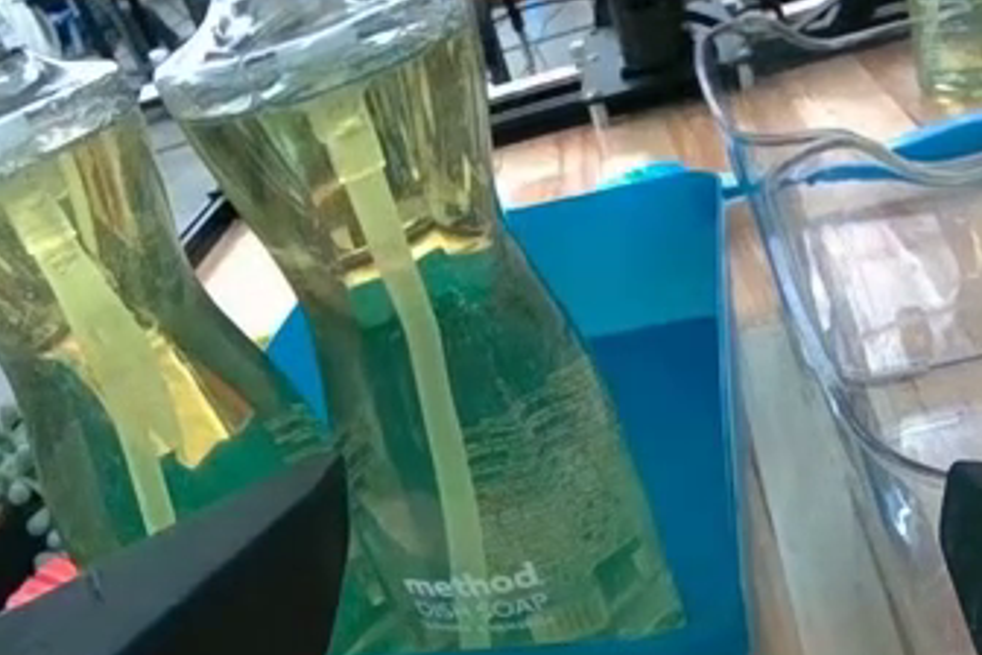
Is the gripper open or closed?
It's open.
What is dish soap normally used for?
It is used for washing dishes.
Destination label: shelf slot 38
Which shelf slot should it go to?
It should go to shelf slot 38.
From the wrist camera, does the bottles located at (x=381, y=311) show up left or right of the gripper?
left
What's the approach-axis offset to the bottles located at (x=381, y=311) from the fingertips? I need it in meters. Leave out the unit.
0.089
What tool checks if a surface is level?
A spirit level
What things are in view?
Soap bottles, a blue bin, clear plastic containers, a wooden surface
